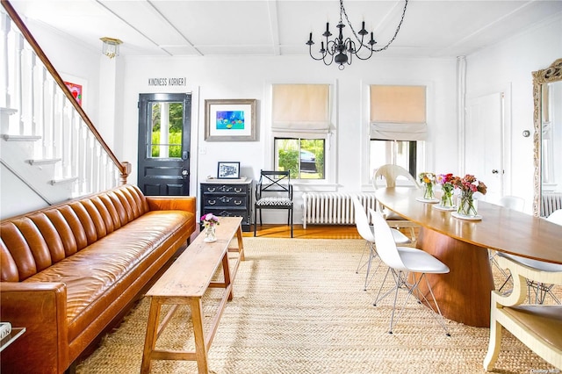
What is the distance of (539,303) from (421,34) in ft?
11.3

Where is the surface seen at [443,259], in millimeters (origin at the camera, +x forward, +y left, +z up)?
(2203, -1233, -551)

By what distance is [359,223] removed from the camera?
8.12ft

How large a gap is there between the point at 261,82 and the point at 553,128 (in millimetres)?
3962

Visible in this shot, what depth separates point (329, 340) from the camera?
1.88 m

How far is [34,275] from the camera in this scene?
1778mm

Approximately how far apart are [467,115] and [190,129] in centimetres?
460

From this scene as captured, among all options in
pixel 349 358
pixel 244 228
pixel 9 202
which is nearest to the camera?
pixel 349 358

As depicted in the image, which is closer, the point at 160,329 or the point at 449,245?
the point at 160,329

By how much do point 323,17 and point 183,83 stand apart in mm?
2599

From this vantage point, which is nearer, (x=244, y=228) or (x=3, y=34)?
(x=3, y=34)

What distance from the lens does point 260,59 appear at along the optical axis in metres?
4.86

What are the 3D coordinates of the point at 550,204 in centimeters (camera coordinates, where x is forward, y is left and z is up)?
(341, -317, -21)

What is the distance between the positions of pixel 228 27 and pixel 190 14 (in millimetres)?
527

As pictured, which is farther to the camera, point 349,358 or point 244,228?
point 244,228

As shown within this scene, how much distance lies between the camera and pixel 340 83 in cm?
487

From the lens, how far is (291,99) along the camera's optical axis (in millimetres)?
4820

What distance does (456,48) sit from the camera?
4441mm

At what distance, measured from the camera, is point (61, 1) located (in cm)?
319

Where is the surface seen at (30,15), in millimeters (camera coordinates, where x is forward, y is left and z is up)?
(3508, 3038, 2080)

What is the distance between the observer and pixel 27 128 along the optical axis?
2.20 metres

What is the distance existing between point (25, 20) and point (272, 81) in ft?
10.8

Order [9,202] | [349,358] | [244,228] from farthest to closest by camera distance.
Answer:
[244,228], [9,202], [349,358]
